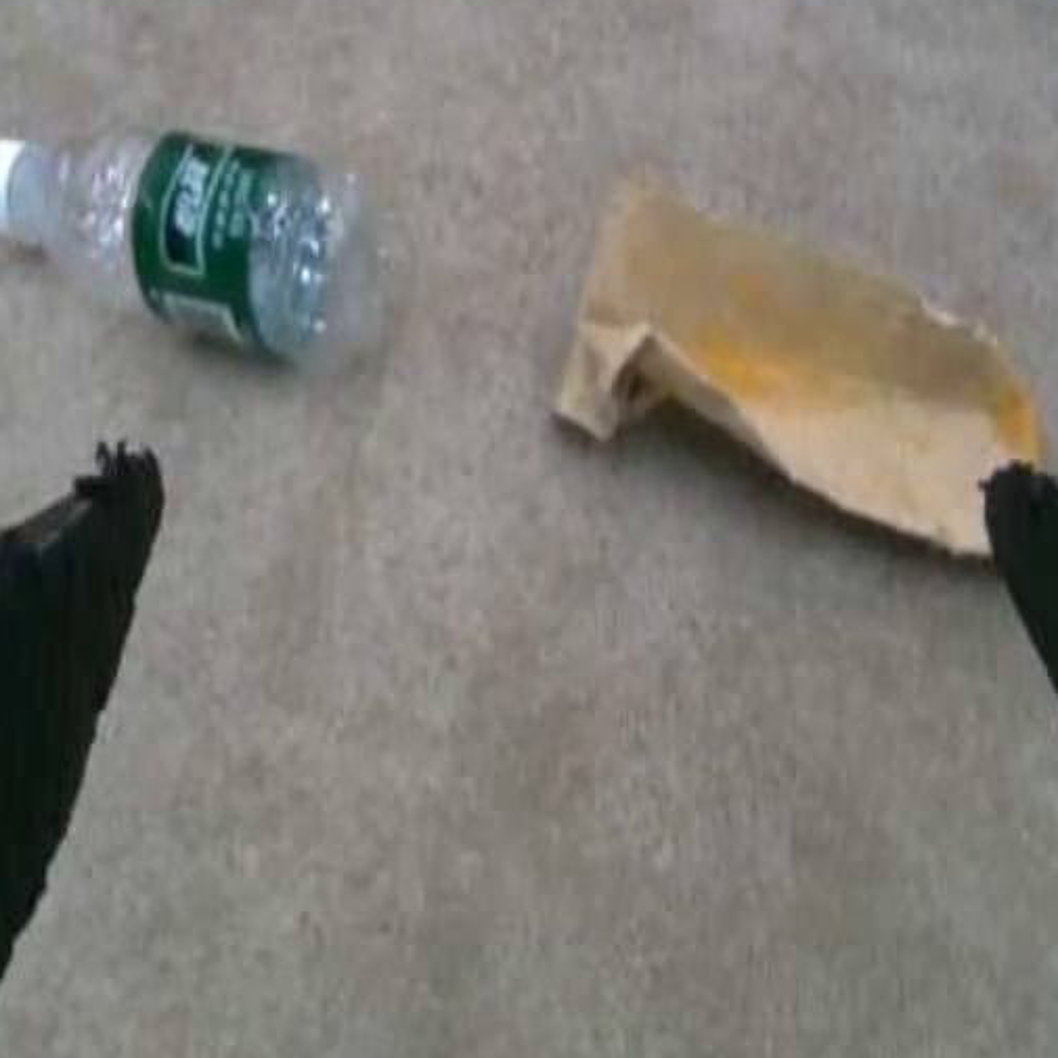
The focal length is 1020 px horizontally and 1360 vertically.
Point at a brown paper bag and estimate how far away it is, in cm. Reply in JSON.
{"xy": [883, 401], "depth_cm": 36.9}
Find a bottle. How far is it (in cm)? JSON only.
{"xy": [225, 237], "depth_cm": 37.5}
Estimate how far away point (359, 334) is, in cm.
40.0
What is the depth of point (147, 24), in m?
0.544
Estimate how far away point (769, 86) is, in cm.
53.0
